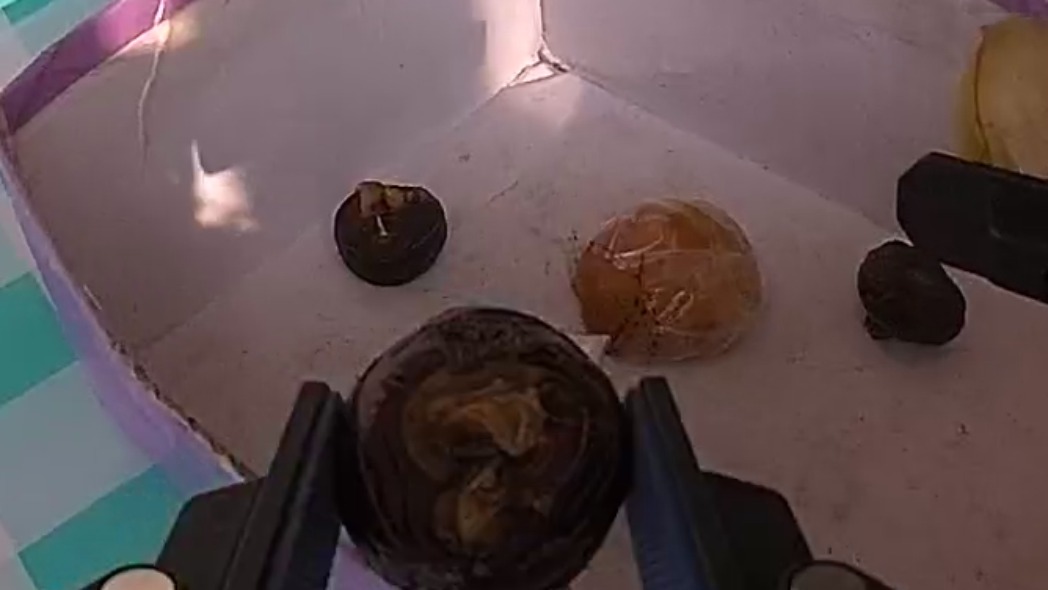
If someone dragged the dark round fruit seen at (490, 462) to the wrapped tan fruit seen at (667, 300), would that drag bring the object closer to the camera or farther from it? Format: JSON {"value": "farther"}
Pick the wrapped tan fruit seen at (667, 300) as your reference: is the dark round fruit seen at (490, 462) to the left or to the right in the frame? Format: JSON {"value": "left"}
Seen from the wrist camera, is moving the wrapped tan fruit seen at (667, 300) toward the smaller dark fruit seen at (910, 292) a move to the right or to the left? Format: JSON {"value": "right"}
Is the width of the wrapped tan fruit seen at (667, 300) too great for fingers that open to 4 cm? Format: JSON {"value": true}
From the camera's point of view, does the dark round fruit seen at (490, 462) need to move closer or farther to get to the smaller dark fruit seen at (910, 292)? Format: JSON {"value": "farther"}
